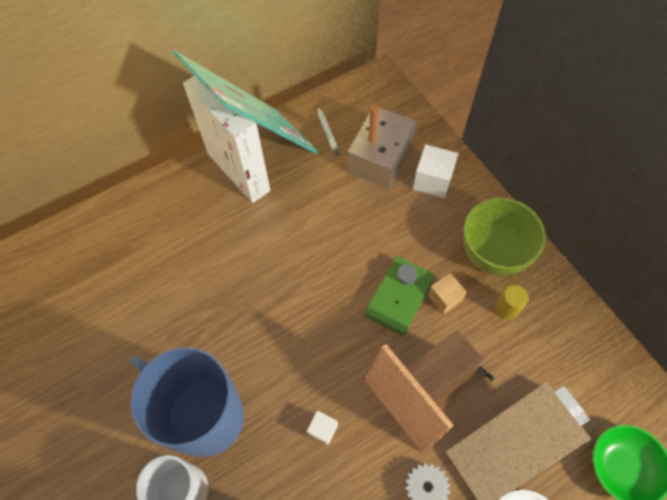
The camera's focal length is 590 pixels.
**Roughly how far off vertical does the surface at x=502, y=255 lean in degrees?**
90°.

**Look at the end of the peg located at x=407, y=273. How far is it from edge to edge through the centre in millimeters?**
24 millimeters.

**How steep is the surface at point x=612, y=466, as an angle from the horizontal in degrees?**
1°.

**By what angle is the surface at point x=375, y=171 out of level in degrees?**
90°.

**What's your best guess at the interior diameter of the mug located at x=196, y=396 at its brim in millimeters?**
93 millimeters.

